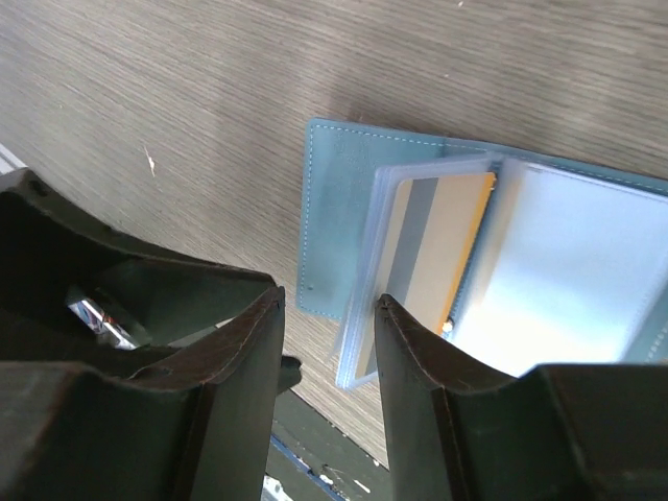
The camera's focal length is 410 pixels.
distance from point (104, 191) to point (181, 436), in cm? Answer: 36.4 cm
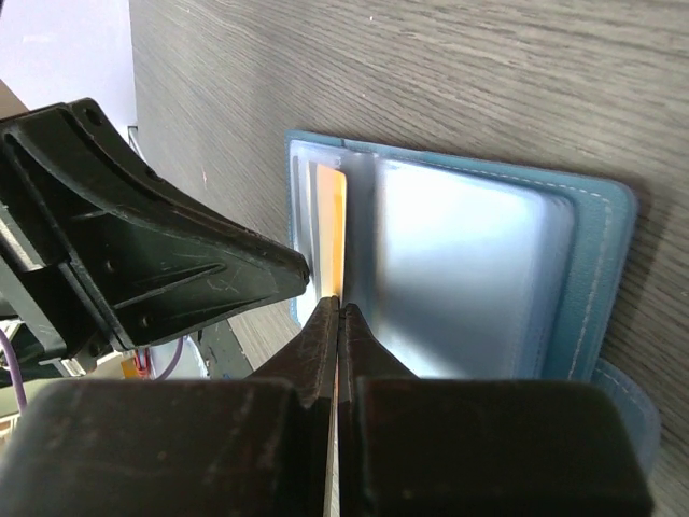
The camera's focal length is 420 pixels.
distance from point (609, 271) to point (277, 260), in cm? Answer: 12.7 cm
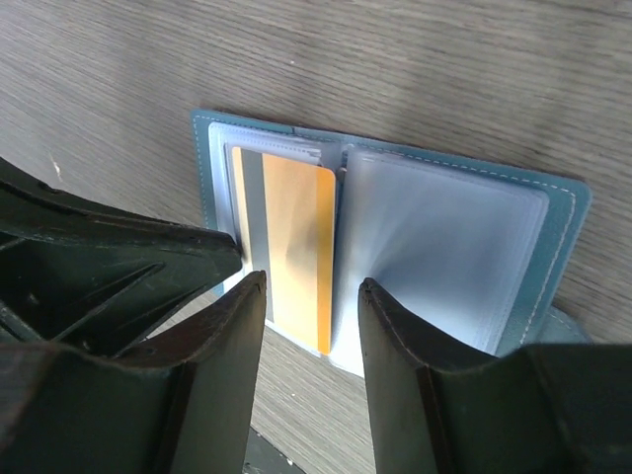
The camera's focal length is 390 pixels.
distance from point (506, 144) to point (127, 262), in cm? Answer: 14.3 cm
